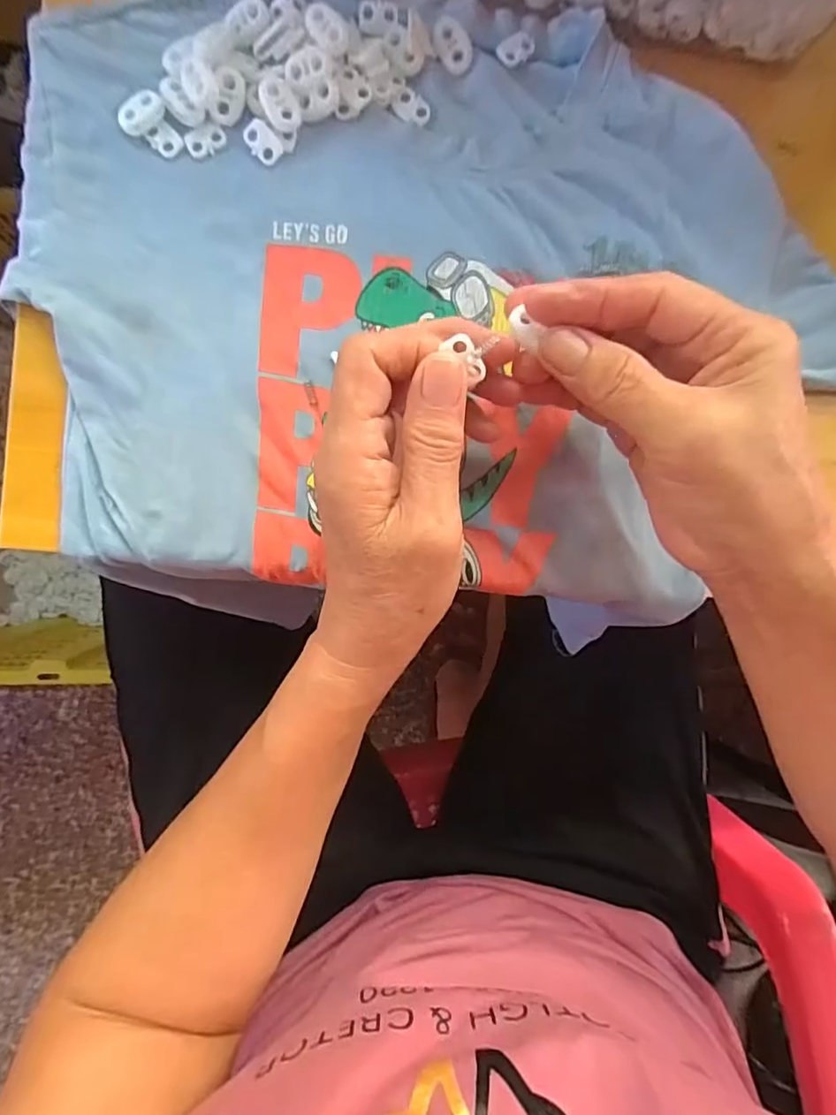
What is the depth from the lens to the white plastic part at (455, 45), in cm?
27.2
